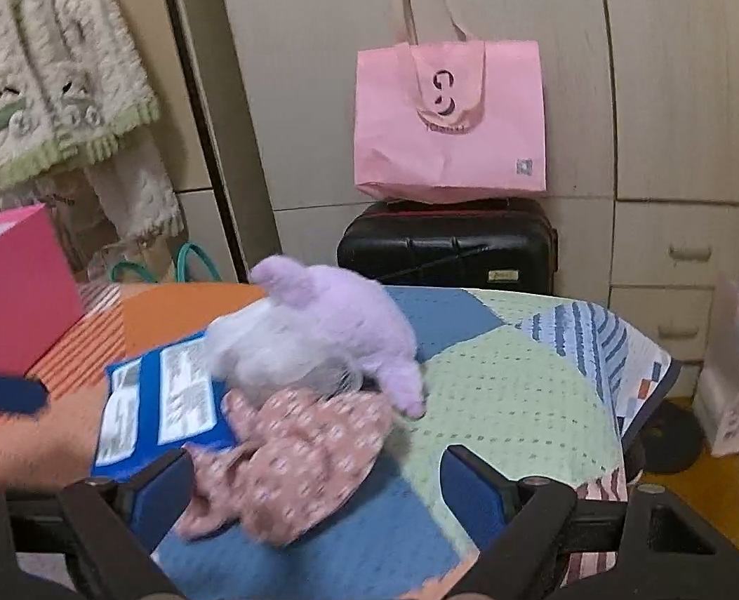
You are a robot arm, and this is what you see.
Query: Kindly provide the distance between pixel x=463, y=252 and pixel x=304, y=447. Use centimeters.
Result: around 63.8cm
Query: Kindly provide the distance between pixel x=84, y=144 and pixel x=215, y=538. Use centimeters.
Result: around 101.1cm
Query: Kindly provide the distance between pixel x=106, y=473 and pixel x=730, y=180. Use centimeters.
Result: around 110.3cm
